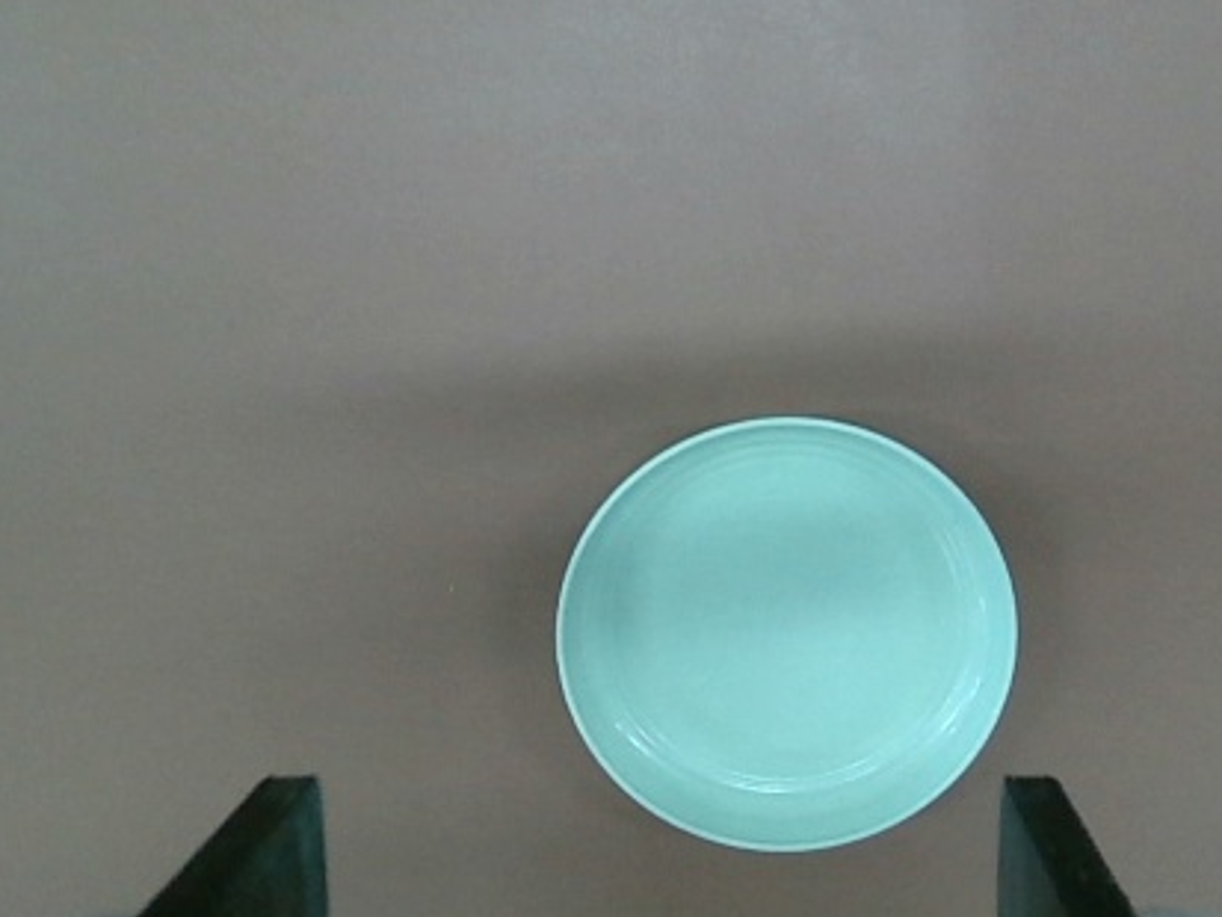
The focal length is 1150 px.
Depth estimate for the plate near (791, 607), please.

511 mm

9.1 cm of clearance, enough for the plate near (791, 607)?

No

